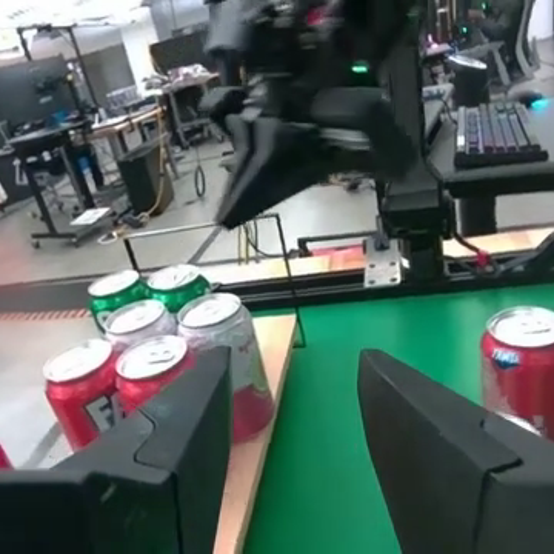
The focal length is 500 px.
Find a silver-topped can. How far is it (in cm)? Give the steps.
Position in the image: (142, 320)
Edges: (107, 333), (169, 312)
Apparent span = √((169 - 107)² + (333 - 312)²) = 65 px
True span ≈ 5.6 cm
Depth = focal length × true span / apparent span = 500 × 5.6 / 65 = 43.1 cm
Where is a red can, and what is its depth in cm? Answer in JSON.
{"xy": [528, 343], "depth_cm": 35.8}
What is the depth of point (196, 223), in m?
3.98
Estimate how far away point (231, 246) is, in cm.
343.0
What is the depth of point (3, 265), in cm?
412.9
